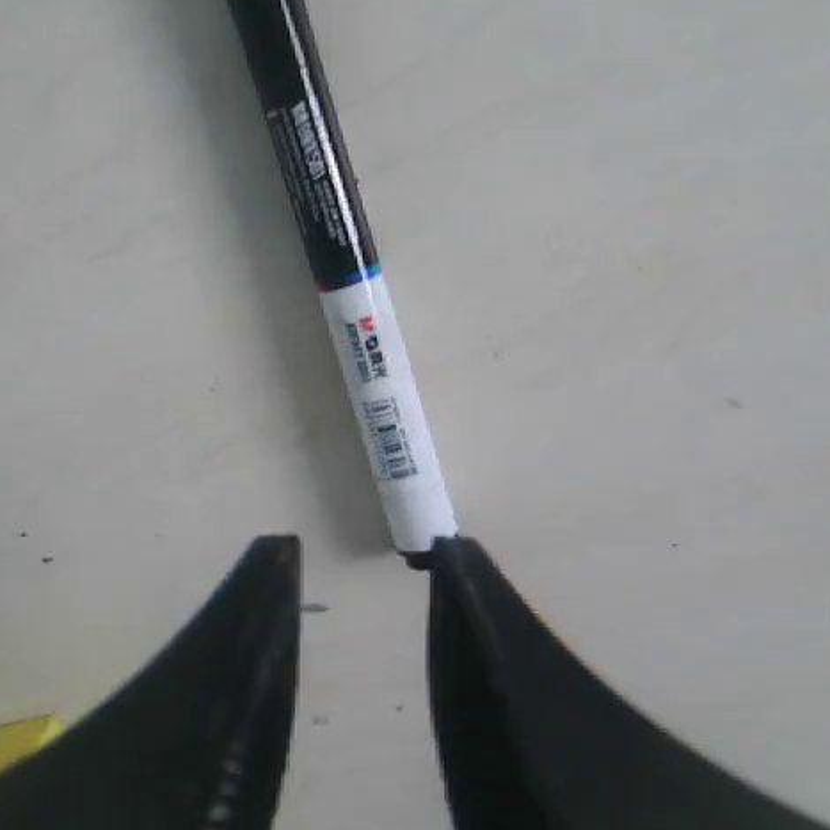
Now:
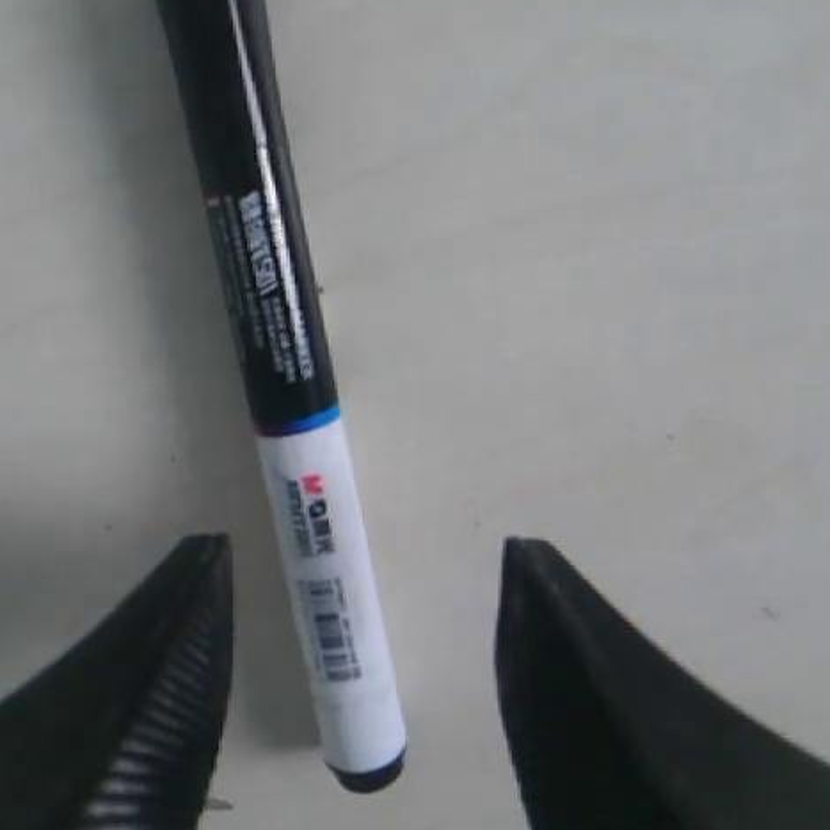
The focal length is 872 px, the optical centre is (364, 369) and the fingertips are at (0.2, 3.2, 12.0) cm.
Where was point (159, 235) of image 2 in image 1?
[231, 154]
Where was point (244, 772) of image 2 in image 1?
[335, 579]
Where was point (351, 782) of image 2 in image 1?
[415, 562]
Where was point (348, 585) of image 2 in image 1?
[400, 402]
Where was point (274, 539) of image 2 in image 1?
[340, 372]
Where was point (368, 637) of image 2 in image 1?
[420, 443]
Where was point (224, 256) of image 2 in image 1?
[283, 155]
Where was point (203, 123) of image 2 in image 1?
[259, 55]
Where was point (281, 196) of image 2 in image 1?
[320, 102]
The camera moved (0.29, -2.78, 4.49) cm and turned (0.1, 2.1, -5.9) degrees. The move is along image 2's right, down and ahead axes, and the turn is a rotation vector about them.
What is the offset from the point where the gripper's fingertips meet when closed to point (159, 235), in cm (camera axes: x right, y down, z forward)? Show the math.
In image 1: (231, 154)
Lens distortion: small
With the camera's turn undone = (231, 154) rotated by (-0.1, -2.1, 5.9) degrees = (221, 140)
Parallax in y = 140 - 235 = -95 px
Pixels from centre = 140 - 369 = -229 px
Depth = (focal length · move down - pixels from centre · move ahead) / parallax = (872 · (-2.78) - (-229) · 4.49) / (-95) = (-2424.16 - (-1028.21)) / (-95) = -1395.95 / (-95) = 14.7 cm
Right of the camera = (x - centre x) · depth / focal length = (159 - 364) · 14.7 / 872 = -3.5 cm
Down from the camera = (y - centre y) · depth / focal length = (235 - 369) · 14.7 / 872 = -2.3 cm
From the fingertips = (right, down, depth) - fingertips = (-3.5, -2.3, 14.7) - (0.2, 3.2, 12.0) = (-3.7, -5.5, 2.7) cm
Between the fingers? no
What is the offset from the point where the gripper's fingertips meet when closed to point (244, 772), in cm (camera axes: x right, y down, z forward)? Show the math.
In image 1: (335, 579)
Lens distortion: small
With the camera's turn undone = (335, 579) rotated by (-0.1, -2.1, 5.9) degrees = (281, 575)
Parallax in y = 575 - 772 = -197 px
Pixels from centre = 575 - 369 = 206 px
Depth = (focal length · move down - pixels from centre · move ahead) / parallax = (872 · (-2.78) - 206 · 4.49) / (-197) = (-2424.16 - 924.94) / (-197) = -3349.1 / (-197) = 17.0 cm
Right of the camera = (x - centre x) · depth / focal length = (244 - 364) · 17.0 / 872 = -2.3 cm
Down from the camera = (y - centre y) · depth / focal length = (772 - 369) · 17.0 / 872 = 7.9 cm
From the fingertips = (right, down, depth) - fingertips = (-2.3, 7.9, 17.0) - (0.2, 3.2, 12.0) = (-2.5, 4.7, 5.0) cm
Between the fingers? no
